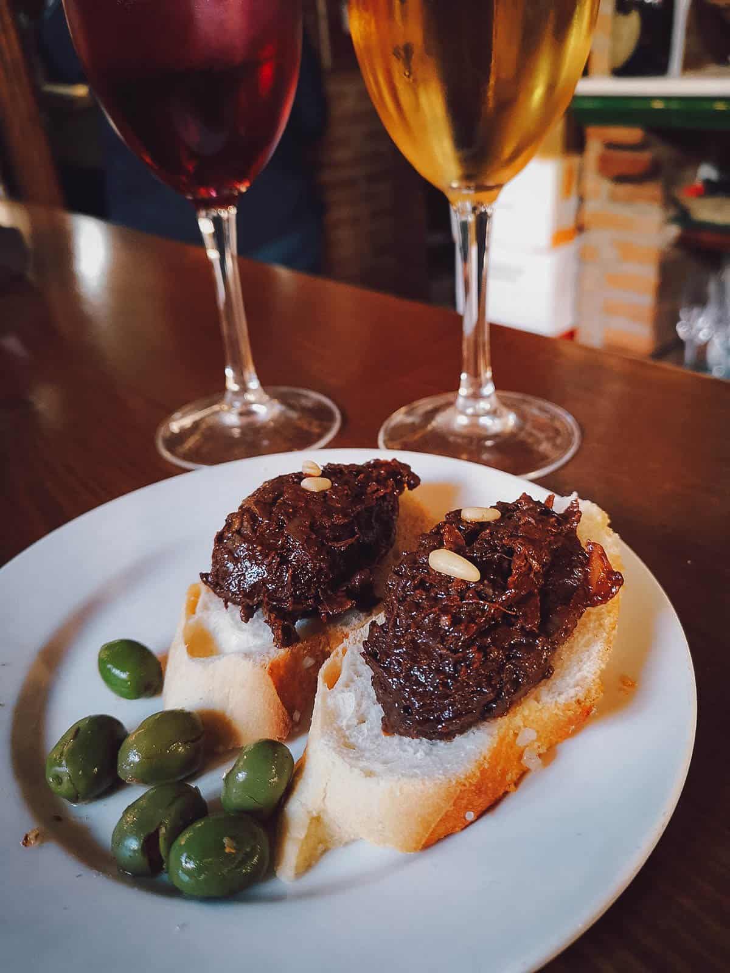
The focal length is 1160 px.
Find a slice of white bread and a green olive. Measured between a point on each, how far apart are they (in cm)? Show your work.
Slice of white bread: pixel (431, 770), depth: about 25.9 cm
Green olive: pixel (218, 856), depth: about 24.3 cm
Difference across the image: about 4.8 cm
Depth difference = 25.9 - 24.3 = 1.6 cm
Total distance = sqrt(difference across the image^2 + depth difference^2) = sqrt(4.8^2 + 1.6^2) = 5.1 cm
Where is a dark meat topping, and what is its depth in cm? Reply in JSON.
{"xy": [483, 618], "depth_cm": 26.0}
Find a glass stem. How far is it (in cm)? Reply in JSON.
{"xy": [477, 323], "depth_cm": 37.7}
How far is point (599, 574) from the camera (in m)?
0.272
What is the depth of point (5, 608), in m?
0.311
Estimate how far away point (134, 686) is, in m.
0.295
